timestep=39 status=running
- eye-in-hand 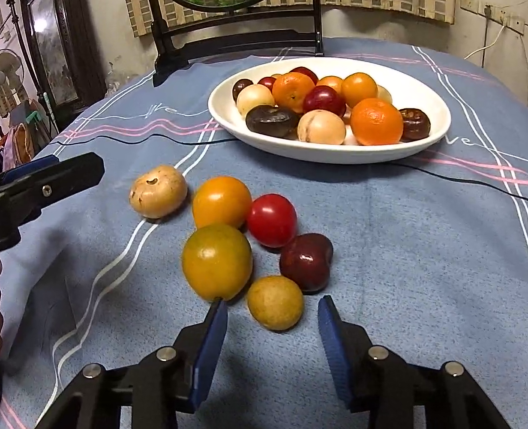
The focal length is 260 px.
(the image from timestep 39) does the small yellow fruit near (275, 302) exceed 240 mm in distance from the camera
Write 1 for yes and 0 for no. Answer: 0
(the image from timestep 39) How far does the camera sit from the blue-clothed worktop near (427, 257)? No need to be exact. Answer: 136 mm
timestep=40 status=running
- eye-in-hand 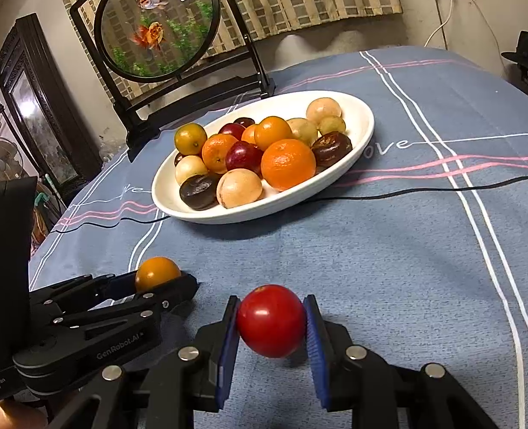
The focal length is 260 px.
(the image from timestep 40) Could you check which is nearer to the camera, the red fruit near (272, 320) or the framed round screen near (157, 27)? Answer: the red fruit
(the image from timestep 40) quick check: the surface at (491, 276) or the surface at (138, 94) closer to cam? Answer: the surface at (491, 276)
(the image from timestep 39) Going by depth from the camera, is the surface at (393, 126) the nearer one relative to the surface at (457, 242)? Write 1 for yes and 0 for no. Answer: 0
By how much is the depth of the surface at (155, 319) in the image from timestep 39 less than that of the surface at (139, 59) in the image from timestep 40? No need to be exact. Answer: 332 mm
